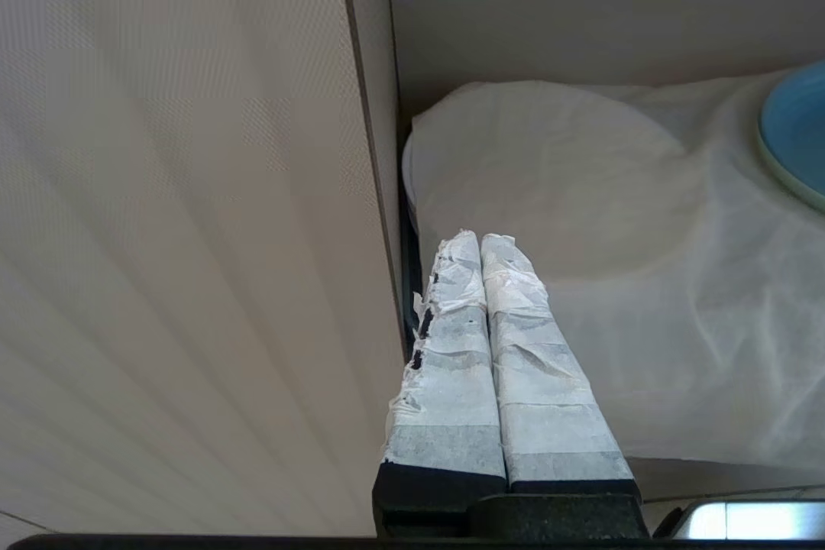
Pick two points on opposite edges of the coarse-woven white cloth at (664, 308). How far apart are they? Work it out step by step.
True size ≈ 35.6 cm
Opposite edges: (664, 87), (664, 457)
Apparent size = 457 - 87 = 370 px
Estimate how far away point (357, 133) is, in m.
0.181
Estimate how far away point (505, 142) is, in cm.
43.3
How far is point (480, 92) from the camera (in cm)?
47.1
